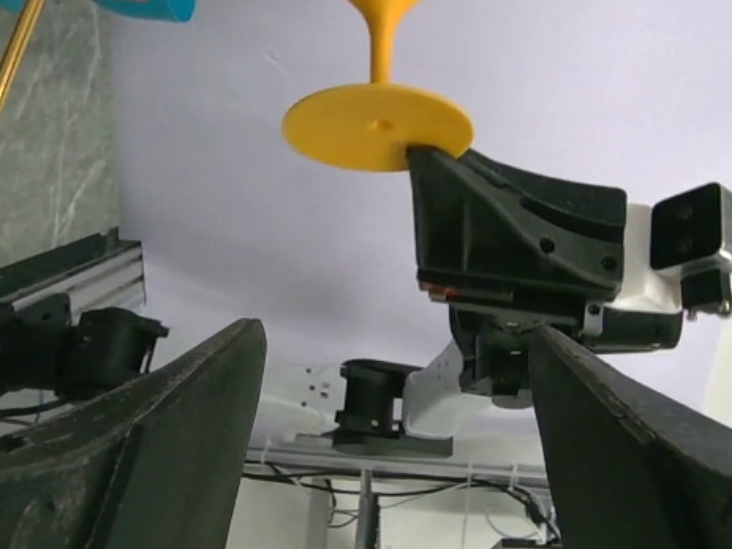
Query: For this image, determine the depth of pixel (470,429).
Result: About 0.93 meters from the camera.
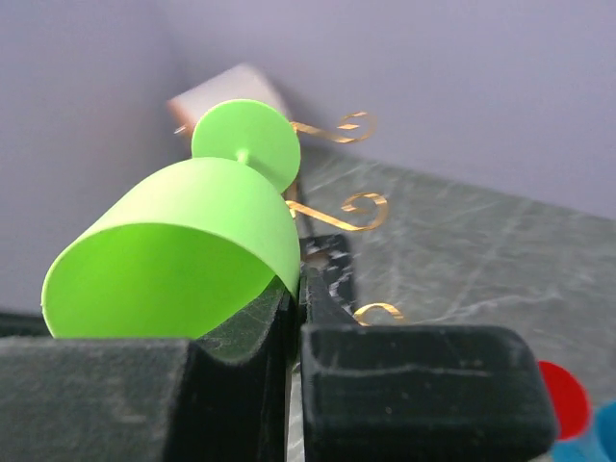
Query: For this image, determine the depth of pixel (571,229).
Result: About 0.71 meters from the camera.
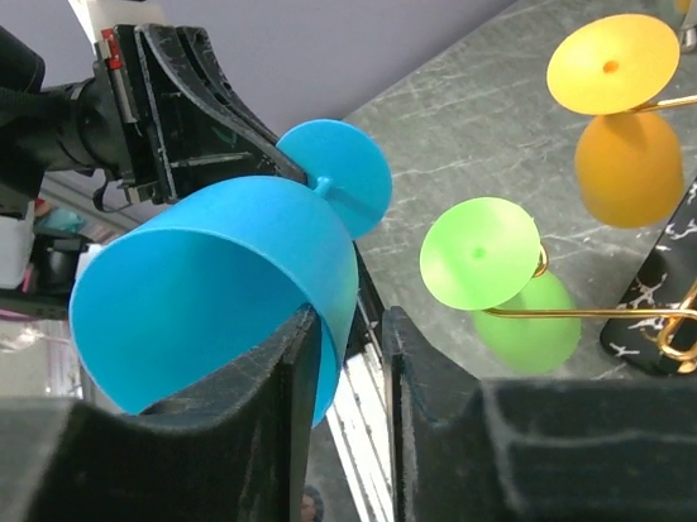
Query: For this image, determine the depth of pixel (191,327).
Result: About 0.19 meters from the camera.
